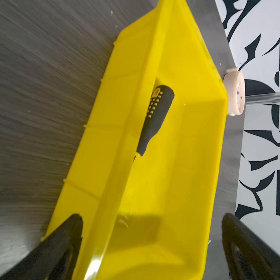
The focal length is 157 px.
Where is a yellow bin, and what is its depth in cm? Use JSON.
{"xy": [191, 169], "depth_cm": 22.5}
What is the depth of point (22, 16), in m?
0.110
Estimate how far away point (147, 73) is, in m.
0.113
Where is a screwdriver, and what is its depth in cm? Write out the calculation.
Pixel: (157, 116)
Edges: (139, 155), (166, 86)
Span in the image = √((166 − 139)² + (155 − 86)²) = 74 px
Physical span ≈ 8.4 cm
Depth = focal length × physical span ÷ span in the image = 157 × 8.4 ÷ 74 = 17.8 cm
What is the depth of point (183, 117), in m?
0.260
